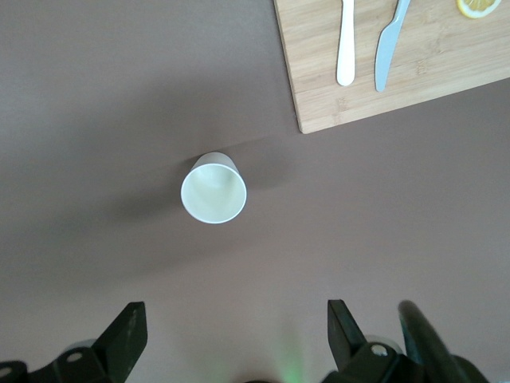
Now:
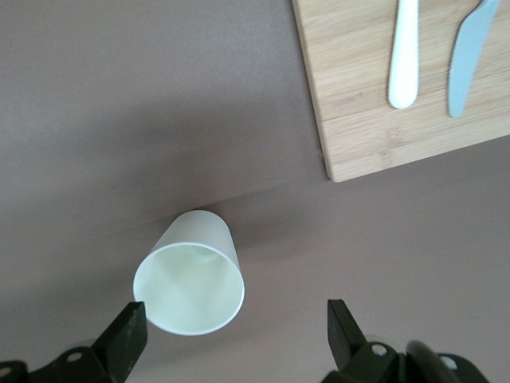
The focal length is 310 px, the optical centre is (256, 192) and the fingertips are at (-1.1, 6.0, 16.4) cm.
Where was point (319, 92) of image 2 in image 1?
[293, 75]
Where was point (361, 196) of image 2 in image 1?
[322, 144]
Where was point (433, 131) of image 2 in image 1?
[367, 100]
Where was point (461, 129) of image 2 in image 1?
[385, 100]
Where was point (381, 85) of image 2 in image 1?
[332, 71]
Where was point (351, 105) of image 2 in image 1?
[313, 83]
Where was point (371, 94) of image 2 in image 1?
[326, 76]
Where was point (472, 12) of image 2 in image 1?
[388, 25]
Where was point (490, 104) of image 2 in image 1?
[402, 84]
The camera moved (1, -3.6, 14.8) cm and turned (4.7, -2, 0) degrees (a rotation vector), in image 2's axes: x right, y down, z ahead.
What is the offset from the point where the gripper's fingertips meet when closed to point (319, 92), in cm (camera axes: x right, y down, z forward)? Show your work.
In image 1: (293, 75)
Lens distortion: small
With the camera's turn undone = (293, 75) rotated by (-4.7, 2, 0) degrees = (303, 103)
Shift in x = 303 - 319 = -16 px
Pixels from centre = 303 - 256 = 47 px
Depth = (focal length · move right - pixels from centre · move ahead) / shift = (310 · 1 - 47 · 14.8) / (-16) = (310 - 695.6) / (-16) = -385.6 / (-16) = 24.1 cm
Right of the camera = (x - centre x) · depth / focal length = (319 - 256) · 24.1 / 310 = 4.9 cm
Down from the camera = (y - centre y) · depth / focal length = (92 - 192) · 24.1 / 310 = -7.8 cm
Offset = (right, down, depth) - fingertips = (4.9, -7.8, 24.1) - (-1.1, 6.0, 16.4) = (6.0, -13.8, 7.7) cm
Would closing now pinch that exact spot? no
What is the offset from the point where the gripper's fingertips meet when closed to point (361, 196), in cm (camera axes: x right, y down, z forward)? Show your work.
In image 1: (322, 144)
Lens distortion: small
With the camera's turn undone = (322, 144) rotated by (-4.7, 2, 0) degrees = (333, 169)
Shift in x = 333 - 361 = -28 px
Pixels from centre = 333 - 256 = 77 px
Depth = (focal length · move right - pixels from centre · move ahead) / shift = (310 · 1 - 77 · 14.8) / (-28) = (310 - 1139.6) / (-28) = -829.6 / (-28) = 29.6 cm
Right of the camera = (x - centre x) · depth / focal length = (361 - 256) · 29.6 / 310 = 10.0 cm
Down from the camera = (y - centre y) · depth / focal length = (196 - 192) · 29.6 / 310 = 0.4 cm
Offset = (right, down, depth) - fingertips = (10.0, 0.4, 29.6) - (-1.1, 6.0, 16.4) = (11.1, -5.6, 13.2) cm
Would closing now pinch that exact spot? no
